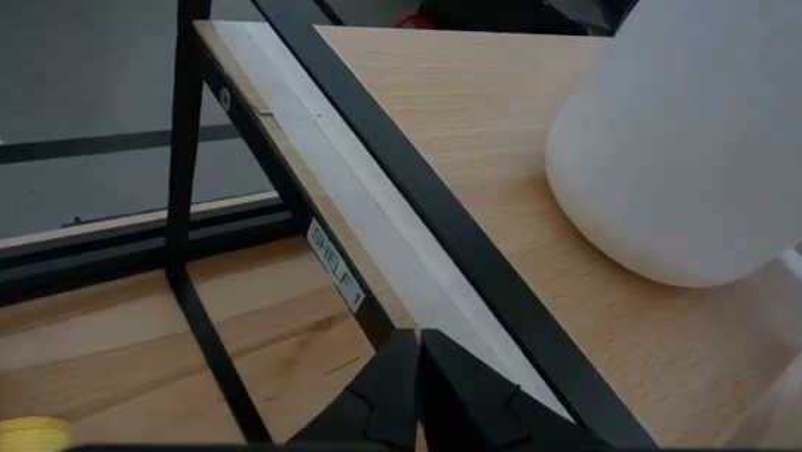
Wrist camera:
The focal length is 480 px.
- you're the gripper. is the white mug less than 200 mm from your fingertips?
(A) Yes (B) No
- A
